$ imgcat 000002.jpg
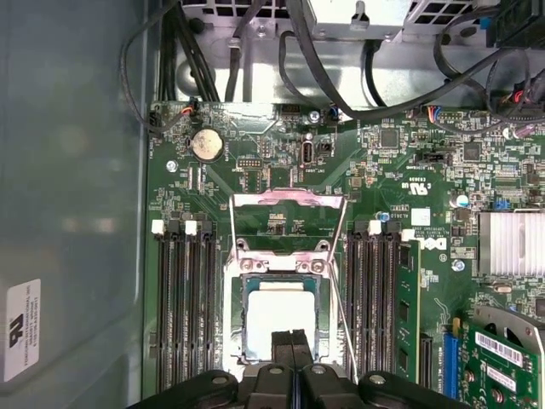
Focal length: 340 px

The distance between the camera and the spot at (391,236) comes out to 8.5 in.
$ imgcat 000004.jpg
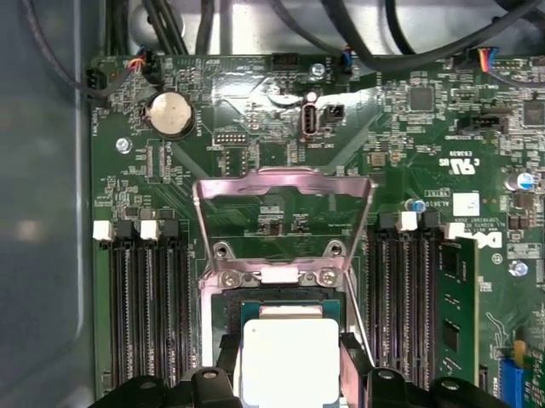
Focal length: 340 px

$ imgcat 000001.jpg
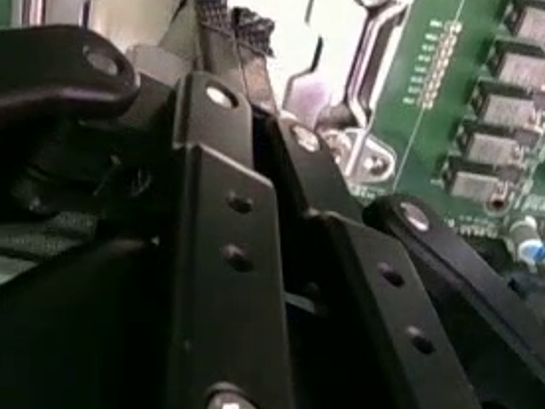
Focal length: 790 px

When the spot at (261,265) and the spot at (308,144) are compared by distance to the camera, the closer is the spot at (261,265).
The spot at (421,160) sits 7.6 in from the camera.
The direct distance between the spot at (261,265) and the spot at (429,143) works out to 4.5 in.
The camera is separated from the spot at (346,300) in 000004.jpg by 6.5 in.
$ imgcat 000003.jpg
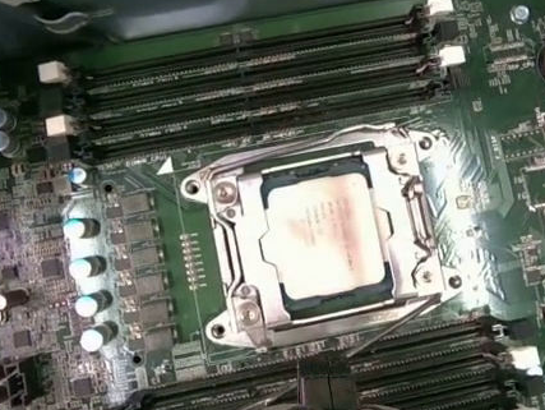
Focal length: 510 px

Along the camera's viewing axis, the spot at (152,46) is 8.0 in out.
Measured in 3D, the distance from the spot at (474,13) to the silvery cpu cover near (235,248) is 5.4 in.
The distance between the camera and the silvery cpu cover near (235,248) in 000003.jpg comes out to 7.6 in.
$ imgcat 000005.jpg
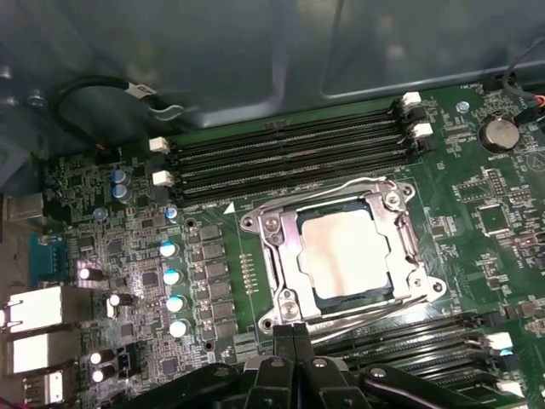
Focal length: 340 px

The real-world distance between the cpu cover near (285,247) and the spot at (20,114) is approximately 5.4 in.
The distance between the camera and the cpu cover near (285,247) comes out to 7.2 in.
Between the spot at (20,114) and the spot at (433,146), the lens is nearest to the spot at (20,114).
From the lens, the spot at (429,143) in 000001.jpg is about 7.5 in away.
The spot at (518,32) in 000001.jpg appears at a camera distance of 6.6 in.
